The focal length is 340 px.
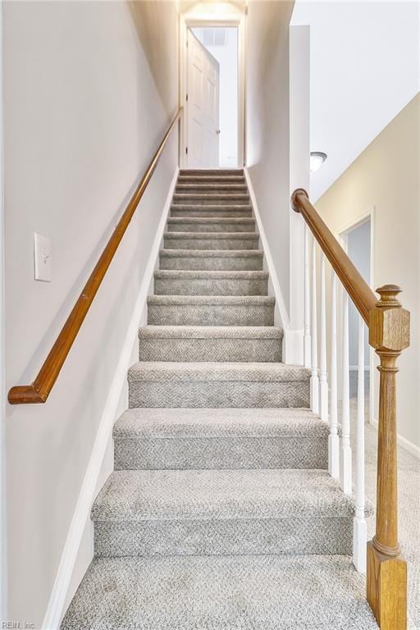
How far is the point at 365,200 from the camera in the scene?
3.13 metres

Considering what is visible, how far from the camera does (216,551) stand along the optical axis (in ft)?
3.76

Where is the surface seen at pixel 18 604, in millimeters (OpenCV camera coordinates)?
(-448, 676, 790)

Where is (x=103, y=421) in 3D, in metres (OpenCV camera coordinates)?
(-0.42, 0.42, 1.33)

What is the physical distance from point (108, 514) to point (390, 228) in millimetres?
2755

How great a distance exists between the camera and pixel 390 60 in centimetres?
210

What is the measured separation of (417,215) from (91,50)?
2243 mm

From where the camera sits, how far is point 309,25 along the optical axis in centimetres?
180

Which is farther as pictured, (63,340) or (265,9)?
(265,9)

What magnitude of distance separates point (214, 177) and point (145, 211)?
2.02 m

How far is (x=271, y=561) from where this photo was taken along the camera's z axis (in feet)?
3.65

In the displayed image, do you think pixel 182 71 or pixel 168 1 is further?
pixel 182 71

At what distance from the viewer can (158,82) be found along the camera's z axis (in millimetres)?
2584

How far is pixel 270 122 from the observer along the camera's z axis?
2.38 metres

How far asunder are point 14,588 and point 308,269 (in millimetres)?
1556

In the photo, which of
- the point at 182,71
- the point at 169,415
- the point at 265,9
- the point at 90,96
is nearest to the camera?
the point at 90,96

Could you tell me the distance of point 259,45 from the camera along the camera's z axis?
280 cm

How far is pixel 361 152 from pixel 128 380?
121 inches

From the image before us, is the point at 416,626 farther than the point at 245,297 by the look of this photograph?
No

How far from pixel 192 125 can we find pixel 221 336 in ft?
12.5

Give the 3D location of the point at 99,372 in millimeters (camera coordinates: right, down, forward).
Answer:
(-429, 222, 1313)

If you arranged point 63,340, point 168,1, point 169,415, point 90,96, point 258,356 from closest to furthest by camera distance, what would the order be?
point 63,340, point 90,96, point 169,415, point 258,356, point 168,1

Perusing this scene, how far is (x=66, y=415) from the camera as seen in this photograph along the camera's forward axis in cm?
103
